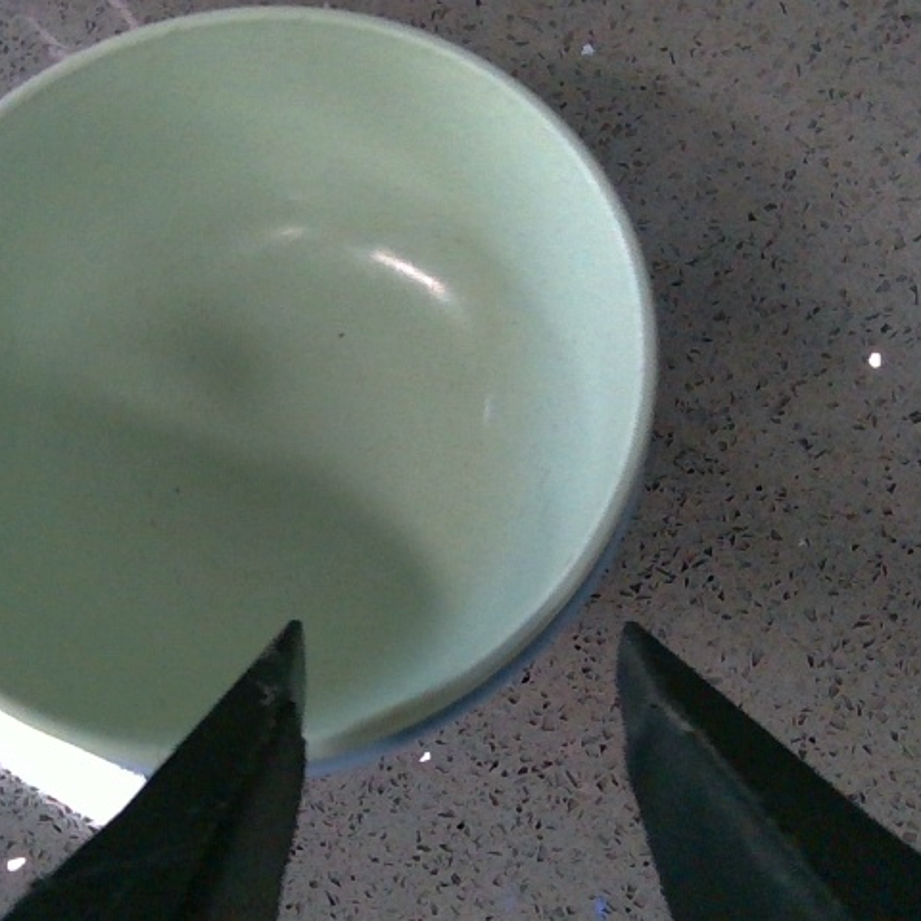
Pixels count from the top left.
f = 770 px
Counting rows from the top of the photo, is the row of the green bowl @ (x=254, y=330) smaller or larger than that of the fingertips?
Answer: Smaller.
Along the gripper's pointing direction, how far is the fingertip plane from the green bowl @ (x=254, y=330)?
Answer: About 10.6 cm.
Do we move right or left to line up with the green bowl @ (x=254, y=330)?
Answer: Left.
